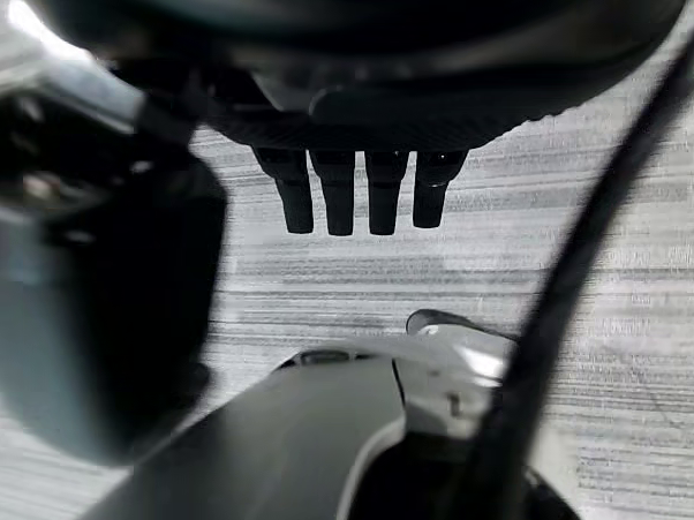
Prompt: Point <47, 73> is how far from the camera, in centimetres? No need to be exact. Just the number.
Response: 8

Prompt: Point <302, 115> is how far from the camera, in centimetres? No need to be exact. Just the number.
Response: 6

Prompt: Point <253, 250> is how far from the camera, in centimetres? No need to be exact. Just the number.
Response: 69

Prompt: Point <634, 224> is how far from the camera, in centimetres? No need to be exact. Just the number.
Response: 54

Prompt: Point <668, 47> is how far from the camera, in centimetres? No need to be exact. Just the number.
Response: 54

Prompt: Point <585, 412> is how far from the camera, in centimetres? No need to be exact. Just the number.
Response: 53

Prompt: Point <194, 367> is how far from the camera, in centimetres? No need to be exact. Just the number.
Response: 8

